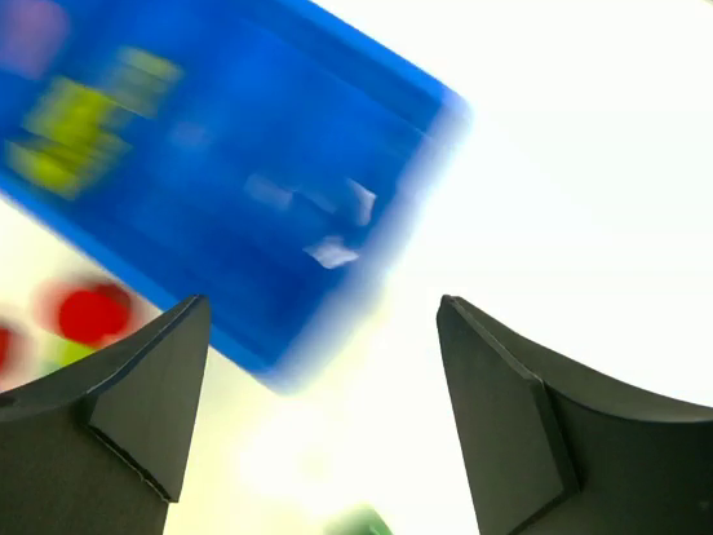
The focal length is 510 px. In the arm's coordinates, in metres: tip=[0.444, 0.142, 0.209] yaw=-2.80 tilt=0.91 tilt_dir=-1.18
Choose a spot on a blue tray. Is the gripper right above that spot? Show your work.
Blue tray: at (209, 133)
Going straight down, the gripper lands at: (344, 275)
Error right in the image ~ -0.098 m
Error up in the image ~ 0.104 m
Image right, in the arm's axes = (cos(yaw), sin(yaw)) = (cos(-2.80), sin(-2.80)) = (-0.942, -0.335)
Image up, in the arm's axes = (-sin(yaw), cos(yaw)) = (0.335, -0.942)
Move = error right * image right + error up * image up = -0.098 * (-0.942, -0.335) + 0.104 * (0.335, -0.942) = (0.127, -0.065) m
New position = tip + move = (0.444, 0.142) + (0.127, -0.065) = (0.571, 0.077) m
Distance to move = sqrt(0.127**2 + (-0.065)**2) = 0.143 m
Lined up (within 0.02 m)? 0.143 >= 0.02, so no
